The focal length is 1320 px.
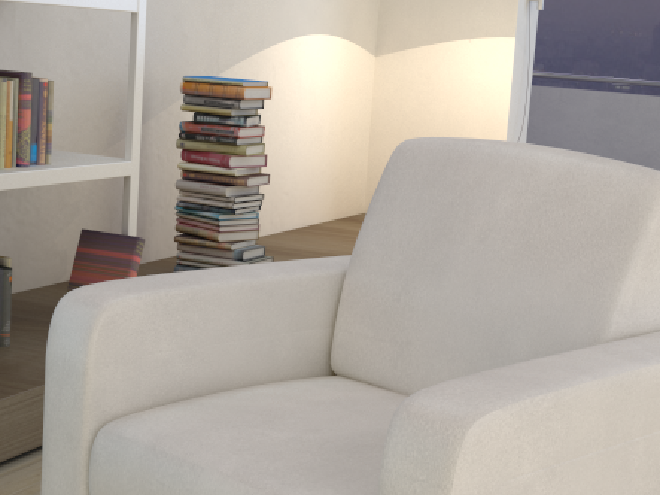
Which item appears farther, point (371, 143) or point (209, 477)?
point (371, 143)

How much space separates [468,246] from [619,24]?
11444 mm

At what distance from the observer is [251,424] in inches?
85.8

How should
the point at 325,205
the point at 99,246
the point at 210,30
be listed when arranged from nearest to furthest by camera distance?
the point at 99,246
the point at 210,30
the point at 325,205

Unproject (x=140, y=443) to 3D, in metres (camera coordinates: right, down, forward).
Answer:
(-0.30, 0.32, 2.14)

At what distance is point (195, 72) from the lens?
5.00m

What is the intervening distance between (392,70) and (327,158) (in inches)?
25.8

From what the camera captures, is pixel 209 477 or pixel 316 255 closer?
pixel 209 477

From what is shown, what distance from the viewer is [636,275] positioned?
86.1 inches

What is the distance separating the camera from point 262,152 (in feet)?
15.2

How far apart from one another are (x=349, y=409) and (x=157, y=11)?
8.98 ft

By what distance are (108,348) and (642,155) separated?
8.00 metres

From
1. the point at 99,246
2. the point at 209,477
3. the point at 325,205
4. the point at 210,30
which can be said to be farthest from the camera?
the point at 325,205

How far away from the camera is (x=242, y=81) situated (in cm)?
444

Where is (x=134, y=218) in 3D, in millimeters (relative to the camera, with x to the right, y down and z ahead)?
(-570, -85, 3897)

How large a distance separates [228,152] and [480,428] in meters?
2.92

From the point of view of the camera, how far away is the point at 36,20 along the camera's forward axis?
161 inches

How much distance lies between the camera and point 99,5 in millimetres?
3602

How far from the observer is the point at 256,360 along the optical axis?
248 centimetres

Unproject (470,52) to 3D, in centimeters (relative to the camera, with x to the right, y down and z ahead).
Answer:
(67, -93, 634)

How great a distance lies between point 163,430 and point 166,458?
9 centimetres

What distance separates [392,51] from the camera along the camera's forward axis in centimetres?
651
